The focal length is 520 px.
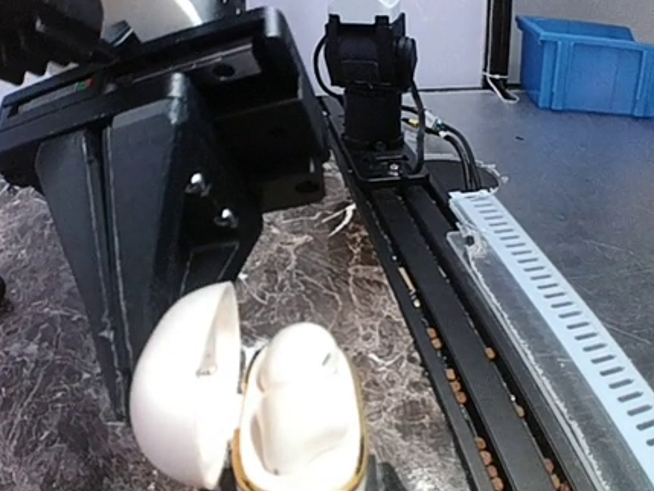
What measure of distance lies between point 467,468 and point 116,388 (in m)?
0.185

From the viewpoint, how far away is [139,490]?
8.78 inches

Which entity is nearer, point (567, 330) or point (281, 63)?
point (281, 63)

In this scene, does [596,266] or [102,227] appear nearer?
[102,227]

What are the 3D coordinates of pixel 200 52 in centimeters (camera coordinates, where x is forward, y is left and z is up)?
(13.3, 3.4, 5.2)

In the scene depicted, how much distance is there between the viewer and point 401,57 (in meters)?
0.469

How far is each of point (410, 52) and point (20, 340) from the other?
41.5 centimetres

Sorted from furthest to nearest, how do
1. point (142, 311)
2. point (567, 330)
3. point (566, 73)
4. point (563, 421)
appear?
1. point (566, 73)
2. point (567, 330)
3. point (563, 421)
4. point (142, 311)

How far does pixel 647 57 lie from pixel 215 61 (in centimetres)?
72.0

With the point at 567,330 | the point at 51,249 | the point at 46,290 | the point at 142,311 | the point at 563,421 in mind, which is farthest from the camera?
the point at 51,249

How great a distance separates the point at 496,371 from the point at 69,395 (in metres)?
0.248

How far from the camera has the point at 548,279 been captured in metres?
0.356

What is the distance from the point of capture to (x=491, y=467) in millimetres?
239

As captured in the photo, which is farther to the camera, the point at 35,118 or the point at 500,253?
the point at 500,253

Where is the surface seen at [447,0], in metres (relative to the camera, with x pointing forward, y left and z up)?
(0.700, -0.182, 0.356)

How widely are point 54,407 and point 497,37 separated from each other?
746 mm

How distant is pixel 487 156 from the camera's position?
54.2 cm

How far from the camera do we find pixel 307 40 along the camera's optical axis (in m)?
0.707

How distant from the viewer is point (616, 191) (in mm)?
472

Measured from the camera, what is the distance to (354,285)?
1.193 ft

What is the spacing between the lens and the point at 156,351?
0.081 metres

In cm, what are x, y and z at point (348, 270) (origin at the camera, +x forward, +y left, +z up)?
(37.9, -1.5, -1.8)
